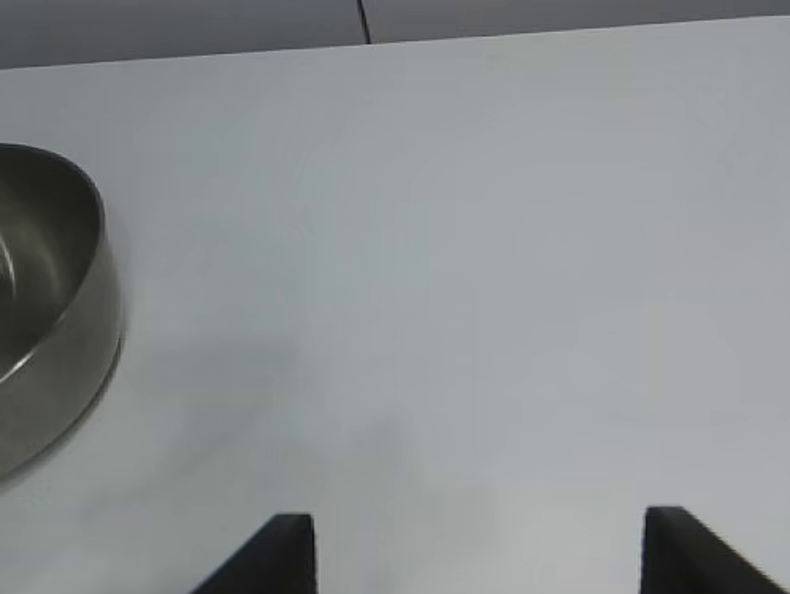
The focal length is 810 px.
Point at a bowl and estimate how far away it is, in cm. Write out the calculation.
Location: (35, 308)
Edges: (35, 150), (35, 455)
Apparent span = 455 - 150 = 305 px
Physical span ~ 15.3 cm
Distance = focal length * physical span / apparent span = 810 * 15.3 / 305 = 40.6 cm
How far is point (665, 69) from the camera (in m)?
0.569
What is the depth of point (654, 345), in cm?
40.8
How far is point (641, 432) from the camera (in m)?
0.374
